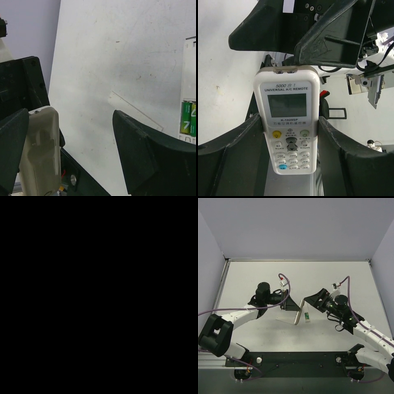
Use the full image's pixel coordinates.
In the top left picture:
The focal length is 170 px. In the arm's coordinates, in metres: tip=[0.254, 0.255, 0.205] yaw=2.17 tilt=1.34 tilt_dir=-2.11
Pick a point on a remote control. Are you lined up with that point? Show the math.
Remote control: pixel (194, 66)
Spot straight below the gripper: (184, 119)
Error right in the picture ≈ 0.023 m
Error up in the picture ≈ 0.070 m
Picture right, in the arm's axes = (cos(yaw), sin(yaw)) = (cos(2.17), sin(2.17)) = (-0.564, 0.826)
Picture up, in the arm's axes = (-sin(yaw), cos(yaw)) = (-0.826, -0.564)
Move = error right × picture right + error up × picture up = 0.023 × (-0.564, 0.826) + 0.070 × (-0.826, -0.564) = (-0.071, -0.020) m
New position = tip + move = (0.254, 0.255) + (-0.071, -0.020) = (0.183, 0.235) m
Distance to move = √((-0.071)² + (-0.020)²) = 0.074 m
Lined up (within 0.02 m)? 0.074 ≥ 0.02, so no
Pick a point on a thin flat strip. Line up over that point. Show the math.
Thin flat strip: pixel (135, 110)
Spot straight below the gripper: (184, 119)
Error right in the picture ≈ -0.103 m
Error up in the picture ≈ 0.022 m
Picture right, in the arm's axes = (cos(yaw), sin(yaw)) = (cos(2.17), sin(2.17)) = (-0.564, 0.826)
Picture up, in the arm's axes = (-sin(yaw), cos(yaw)) = (-0.826, -0.564)
Move = error right × picture right + error up × picture up = -0.103 × (-0.564, 0.826) + 0.022 × (-0.826, -0.564) = (0.040, -0.097) m
New position = tip + move = (0.254, 0.255) + (0.040, -0.097) = (0.294, 0.158) m
Distance to move = √(0.040² + (-0.097)²) = 0.105 m
Lined up before moving (within 0.02 m)? 0.105 ≥ 0.02, so no
